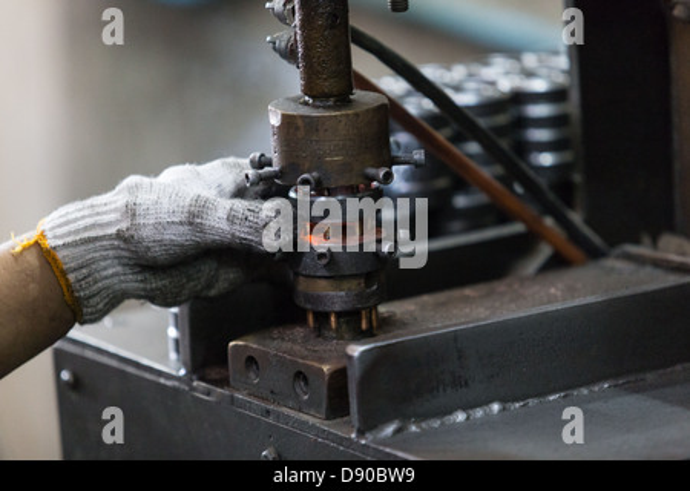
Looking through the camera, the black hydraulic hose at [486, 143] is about 155 cm away.
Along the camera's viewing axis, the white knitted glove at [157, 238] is 139 cm out.
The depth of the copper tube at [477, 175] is 157 cm.
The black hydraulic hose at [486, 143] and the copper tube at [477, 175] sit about 4 cm from each other.
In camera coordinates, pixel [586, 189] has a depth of 171 cm.
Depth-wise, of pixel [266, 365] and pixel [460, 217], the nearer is pixel [266, 365].
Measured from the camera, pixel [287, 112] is 133 cm away.
